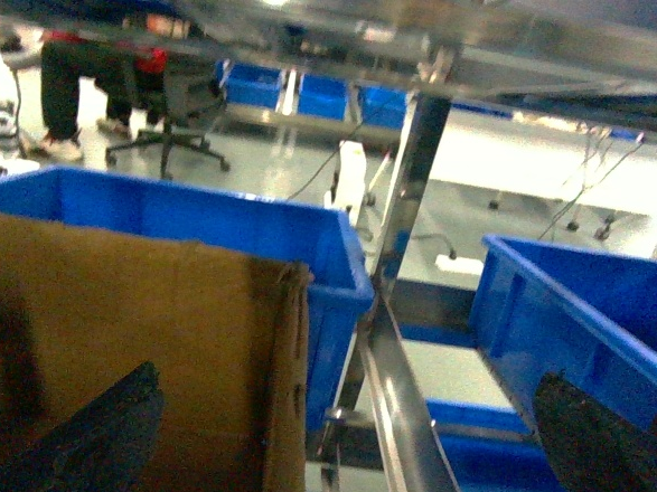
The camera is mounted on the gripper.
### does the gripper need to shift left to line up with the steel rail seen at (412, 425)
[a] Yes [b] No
b

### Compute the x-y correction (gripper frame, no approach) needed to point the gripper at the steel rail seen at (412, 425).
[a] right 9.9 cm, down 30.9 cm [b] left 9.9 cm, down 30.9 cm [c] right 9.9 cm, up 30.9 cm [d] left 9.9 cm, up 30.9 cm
a

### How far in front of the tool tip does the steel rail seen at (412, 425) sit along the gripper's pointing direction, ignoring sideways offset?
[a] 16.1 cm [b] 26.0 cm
b

